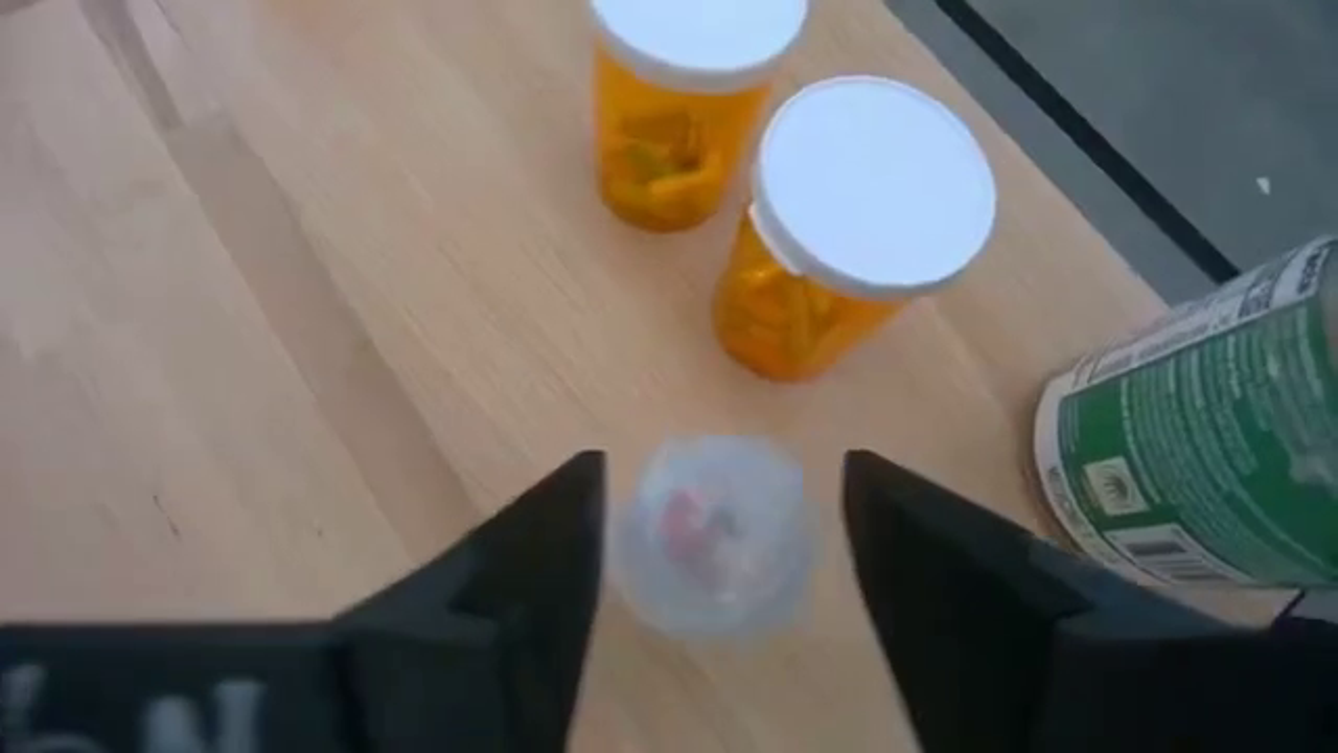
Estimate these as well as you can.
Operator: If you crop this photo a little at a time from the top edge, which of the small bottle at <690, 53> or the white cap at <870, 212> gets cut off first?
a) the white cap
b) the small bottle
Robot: b) the small bottle
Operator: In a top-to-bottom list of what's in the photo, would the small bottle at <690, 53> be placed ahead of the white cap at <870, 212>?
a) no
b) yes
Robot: b) yes
